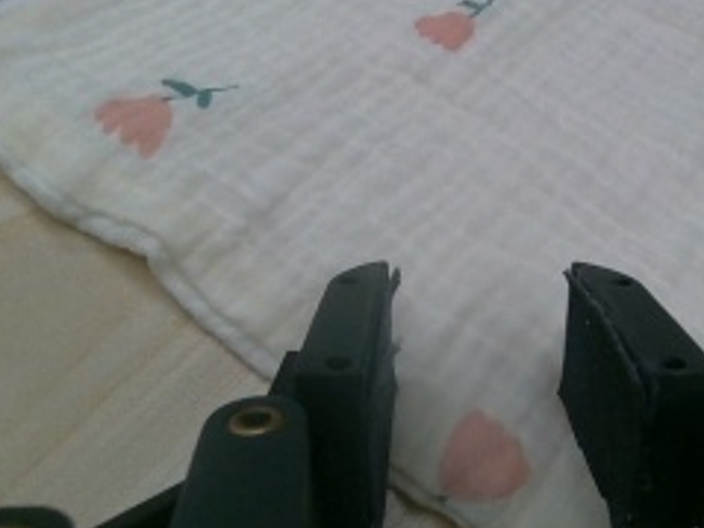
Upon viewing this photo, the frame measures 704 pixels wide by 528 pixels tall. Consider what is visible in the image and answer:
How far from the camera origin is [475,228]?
0.442ft

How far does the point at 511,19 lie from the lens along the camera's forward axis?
0.573 feet

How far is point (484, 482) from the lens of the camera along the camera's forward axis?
94 millimetres

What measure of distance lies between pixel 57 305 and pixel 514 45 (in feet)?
0.413

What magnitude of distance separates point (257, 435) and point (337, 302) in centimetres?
2.6

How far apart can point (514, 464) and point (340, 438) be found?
3.5 cm

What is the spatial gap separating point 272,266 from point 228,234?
0.038 ft

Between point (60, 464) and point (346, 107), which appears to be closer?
point (60, 464)

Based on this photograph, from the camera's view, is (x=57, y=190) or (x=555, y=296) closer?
(x=555, y=296)

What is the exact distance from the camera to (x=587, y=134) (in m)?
0.152

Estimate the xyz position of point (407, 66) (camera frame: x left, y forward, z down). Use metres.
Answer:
(-0.014, 0.161, -0.050)

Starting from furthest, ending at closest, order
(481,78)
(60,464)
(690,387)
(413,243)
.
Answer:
(481,78), (413,243), (60,464), (690,387)

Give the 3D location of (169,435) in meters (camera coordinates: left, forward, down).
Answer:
(0.030, 0.109, 0.028)

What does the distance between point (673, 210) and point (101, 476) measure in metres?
0.127

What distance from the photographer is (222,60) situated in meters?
0.158

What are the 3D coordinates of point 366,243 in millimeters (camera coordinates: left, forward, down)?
(-3, 131, -4)

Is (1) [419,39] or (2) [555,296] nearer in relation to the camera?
(2) [555,296]

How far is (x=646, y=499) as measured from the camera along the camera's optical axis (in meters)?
0.068

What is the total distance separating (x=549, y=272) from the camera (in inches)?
4.74

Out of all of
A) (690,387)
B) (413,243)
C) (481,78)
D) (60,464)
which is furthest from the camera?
(481,78)

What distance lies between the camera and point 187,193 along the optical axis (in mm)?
135

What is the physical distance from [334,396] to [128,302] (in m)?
0.066

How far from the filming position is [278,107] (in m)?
0.150
